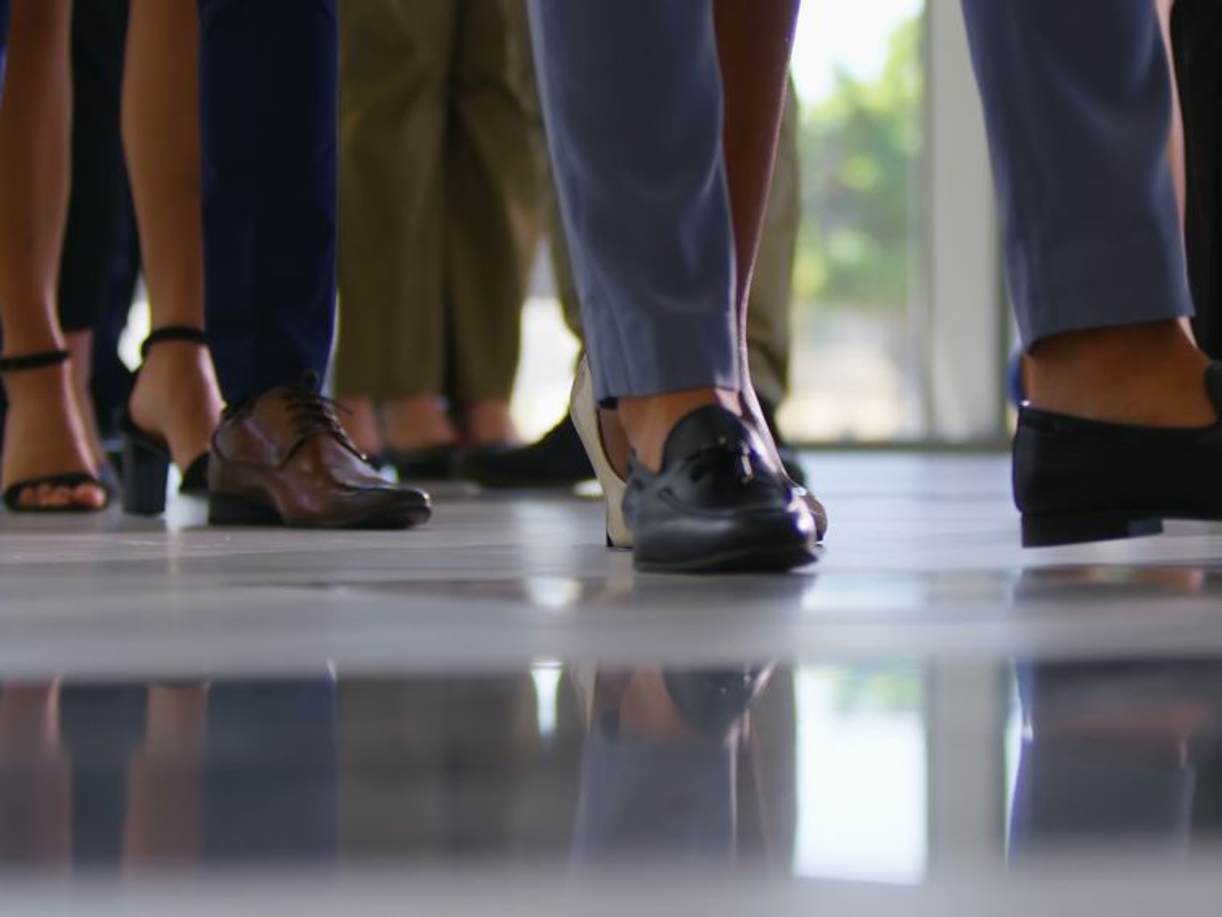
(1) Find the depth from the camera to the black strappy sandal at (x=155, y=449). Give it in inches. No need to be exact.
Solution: 113 inches
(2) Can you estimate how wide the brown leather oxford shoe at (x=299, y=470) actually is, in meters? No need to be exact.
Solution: 0.11 meters
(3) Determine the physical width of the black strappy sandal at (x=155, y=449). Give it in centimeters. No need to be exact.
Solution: 8 centimeters
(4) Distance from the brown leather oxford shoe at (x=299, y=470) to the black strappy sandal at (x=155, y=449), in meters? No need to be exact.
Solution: 0.38 meters
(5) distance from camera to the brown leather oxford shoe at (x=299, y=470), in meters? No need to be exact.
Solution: 2.53 meters
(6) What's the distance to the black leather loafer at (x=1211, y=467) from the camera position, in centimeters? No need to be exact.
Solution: 190 centimeters
